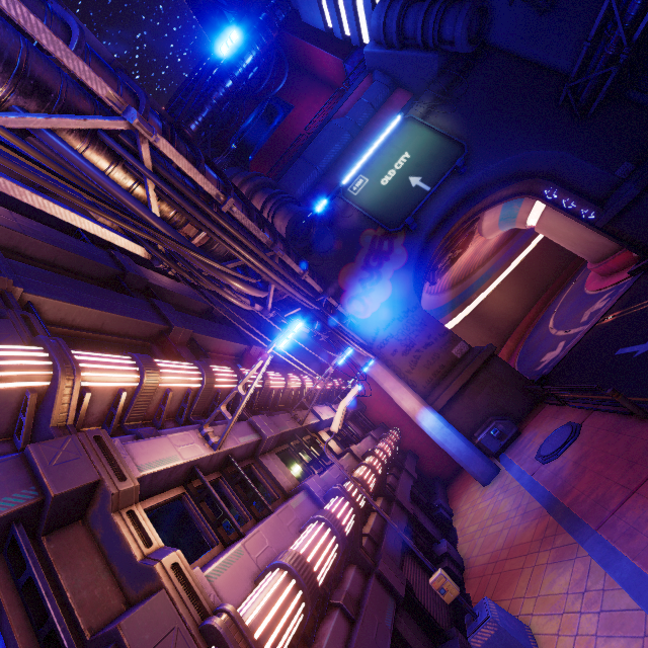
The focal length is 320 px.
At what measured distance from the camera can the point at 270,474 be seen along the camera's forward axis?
8.51 meters

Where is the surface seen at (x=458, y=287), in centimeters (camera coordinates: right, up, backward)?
(1900, 523, -4588)

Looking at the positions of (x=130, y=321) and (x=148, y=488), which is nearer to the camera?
(x=148, y=488)

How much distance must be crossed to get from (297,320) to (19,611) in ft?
17.2

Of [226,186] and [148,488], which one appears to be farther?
[226,186]

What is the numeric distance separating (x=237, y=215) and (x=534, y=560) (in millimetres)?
11751

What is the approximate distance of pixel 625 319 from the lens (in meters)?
17.3

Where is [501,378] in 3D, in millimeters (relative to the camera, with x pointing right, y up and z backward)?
(10317, -3145, -18812)

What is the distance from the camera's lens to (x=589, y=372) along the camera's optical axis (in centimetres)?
1585

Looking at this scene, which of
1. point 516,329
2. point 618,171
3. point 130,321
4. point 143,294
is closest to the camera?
point 130,321

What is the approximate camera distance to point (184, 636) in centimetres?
334

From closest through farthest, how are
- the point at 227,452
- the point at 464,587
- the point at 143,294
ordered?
1. the point at 227,452
2. the point at 464,587
3. the point at 143,294

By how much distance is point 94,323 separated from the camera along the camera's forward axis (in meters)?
8.16

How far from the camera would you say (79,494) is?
153 inches

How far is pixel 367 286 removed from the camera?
74.6 ft

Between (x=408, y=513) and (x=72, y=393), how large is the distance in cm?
1141

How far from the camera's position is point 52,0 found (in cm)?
646

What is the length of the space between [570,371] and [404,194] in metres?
14.9

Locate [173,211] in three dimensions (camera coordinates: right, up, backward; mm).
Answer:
(-3160, 2372, -6809)

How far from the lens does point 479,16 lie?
20375 mm

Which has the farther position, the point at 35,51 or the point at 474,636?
the point at 474,636

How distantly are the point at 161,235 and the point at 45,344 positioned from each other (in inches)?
130

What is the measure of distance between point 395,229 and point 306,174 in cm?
1060
